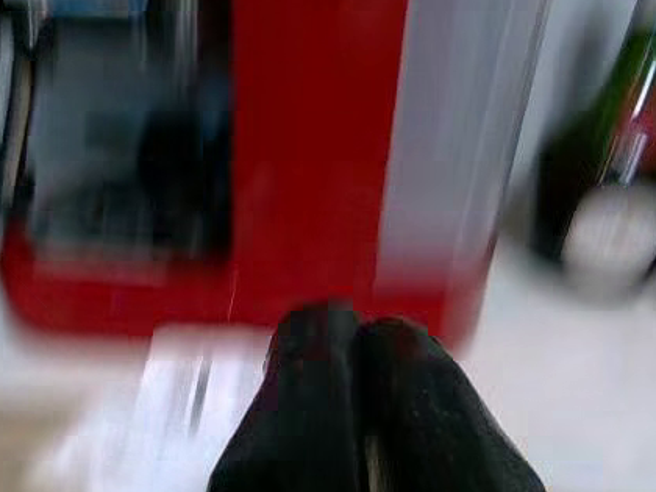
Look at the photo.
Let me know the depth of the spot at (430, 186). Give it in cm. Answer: 27.5 centimetres.
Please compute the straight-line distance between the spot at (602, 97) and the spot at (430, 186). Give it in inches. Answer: 6.8 inches.
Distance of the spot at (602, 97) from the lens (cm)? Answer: 38.5 centimetres.
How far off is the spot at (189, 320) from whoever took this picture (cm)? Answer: 28.6 centimetres.
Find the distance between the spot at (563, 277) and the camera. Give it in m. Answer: 0.408 metres.
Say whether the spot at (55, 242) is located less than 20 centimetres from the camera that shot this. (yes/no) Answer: No.
